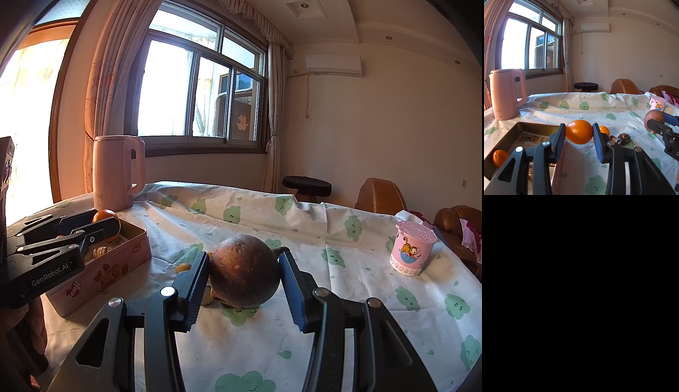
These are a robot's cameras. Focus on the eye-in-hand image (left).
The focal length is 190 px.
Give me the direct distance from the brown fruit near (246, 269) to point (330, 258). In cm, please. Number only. 26.5
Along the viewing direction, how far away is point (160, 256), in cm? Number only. 27.9
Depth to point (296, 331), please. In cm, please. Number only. 16.4
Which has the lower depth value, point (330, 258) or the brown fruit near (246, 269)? brown fruit near (246, 269)
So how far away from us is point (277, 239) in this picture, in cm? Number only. 37.0
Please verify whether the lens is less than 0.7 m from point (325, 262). yes
